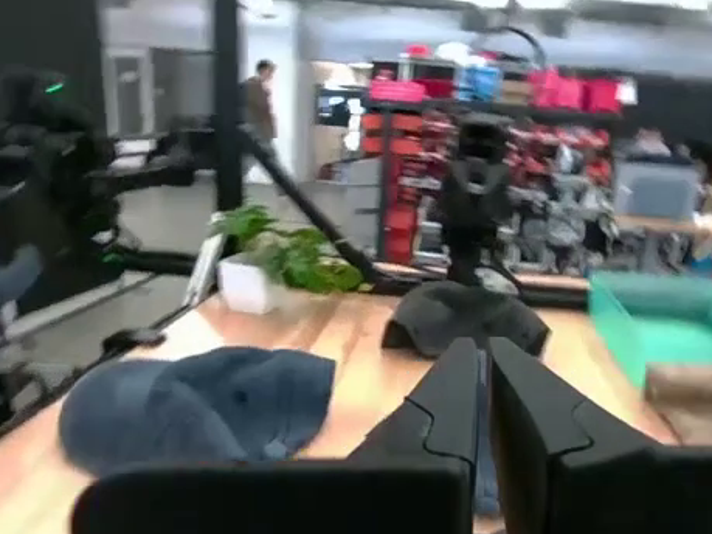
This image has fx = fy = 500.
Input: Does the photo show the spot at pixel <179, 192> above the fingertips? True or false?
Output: True.
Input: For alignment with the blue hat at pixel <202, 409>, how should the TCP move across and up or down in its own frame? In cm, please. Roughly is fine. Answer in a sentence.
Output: To line the gripper up with the blue hat at pixel <202, 409> in its own frame, it should move 16 centimetres to the left and 15 centimetres down.
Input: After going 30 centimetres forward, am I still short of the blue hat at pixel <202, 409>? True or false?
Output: False.
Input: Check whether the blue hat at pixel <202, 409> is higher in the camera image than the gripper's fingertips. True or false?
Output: False.
